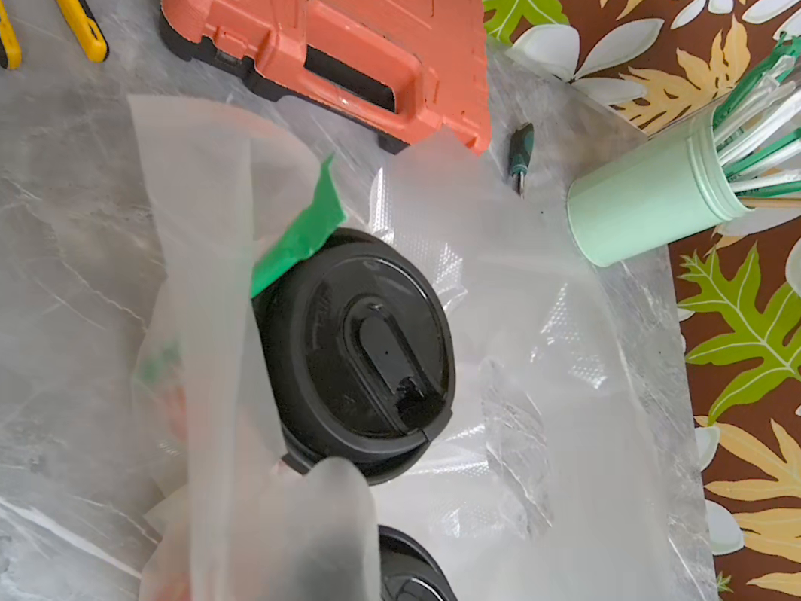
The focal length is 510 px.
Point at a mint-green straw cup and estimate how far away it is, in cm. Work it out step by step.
Location: (659, 195)
Endpoints: (633, 150), (667, 242)
Size in the image = √((667 − 633)² + (242 − 150)²) = 98 px
Real size ≈ 9.9 cm
Distance from the camera = focal length × real size / size in the image = 510 × 9.9 / 98 = 51.5 cm
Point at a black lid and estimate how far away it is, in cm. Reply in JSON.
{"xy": [352, 318], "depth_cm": 17.1}
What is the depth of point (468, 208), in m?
0.49
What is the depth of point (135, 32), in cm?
33.2
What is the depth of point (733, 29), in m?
0.61
